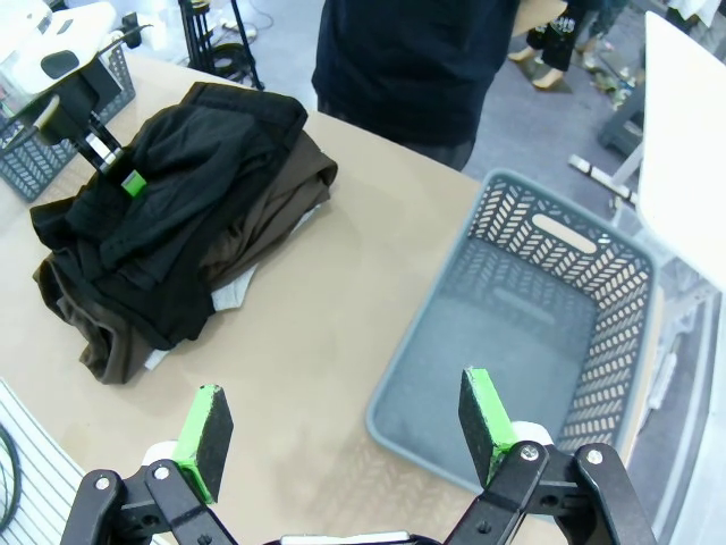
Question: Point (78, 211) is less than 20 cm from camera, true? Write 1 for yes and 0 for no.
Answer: 0

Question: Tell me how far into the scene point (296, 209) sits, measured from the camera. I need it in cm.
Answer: Somewhere near 46.4 cm.

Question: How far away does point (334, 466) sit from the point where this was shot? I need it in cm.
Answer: I'd estimate 39.9 cm.

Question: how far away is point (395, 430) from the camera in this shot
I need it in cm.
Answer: Approximately 41.5 cm.

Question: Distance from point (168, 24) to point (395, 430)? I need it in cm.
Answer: They're about 263.9 cm apart.

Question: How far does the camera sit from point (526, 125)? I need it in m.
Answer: Point (526, 125) sits about 1.854 m away.

